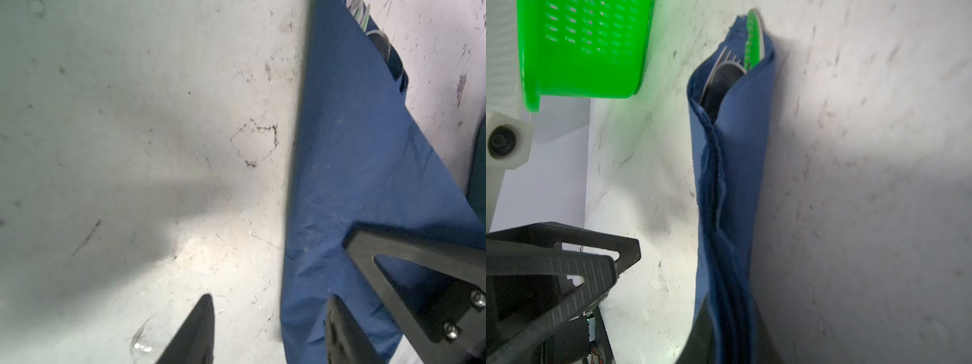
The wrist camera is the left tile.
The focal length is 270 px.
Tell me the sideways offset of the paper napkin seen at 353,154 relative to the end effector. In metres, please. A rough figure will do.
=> right 0.04 m
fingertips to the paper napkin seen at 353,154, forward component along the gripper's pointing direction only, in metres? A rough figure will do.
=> 0.06 m
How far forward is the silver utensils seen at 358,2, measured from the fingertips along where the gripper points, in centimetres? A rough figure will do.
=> 10 cm
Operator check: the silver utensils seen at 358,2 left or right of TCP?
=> right
